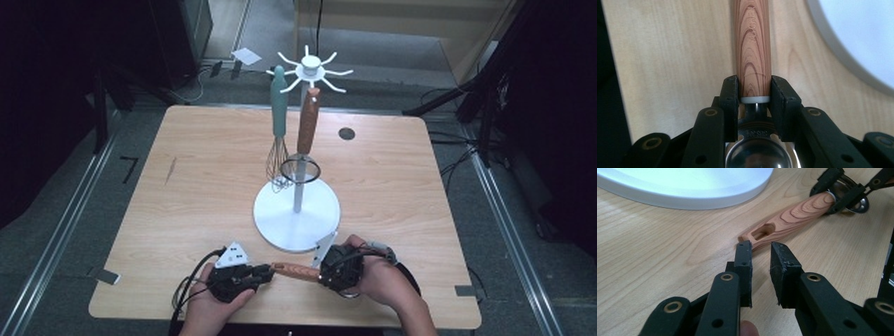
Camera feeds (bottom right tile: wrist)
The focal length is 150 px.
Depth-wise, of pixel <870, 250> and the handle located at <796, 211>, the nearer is the handle located at <796, 211>.
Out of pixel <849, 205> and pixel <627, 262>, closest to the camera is pixel <627, 262>.
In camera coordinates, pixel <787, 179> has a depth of 19 cm.
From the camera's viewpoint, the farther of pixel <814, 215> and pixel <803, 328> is pixel <814, 215>.
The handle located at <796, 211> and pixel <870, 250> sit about 10 cm from each other.
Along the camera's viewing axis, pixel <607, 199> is 10 cm out.
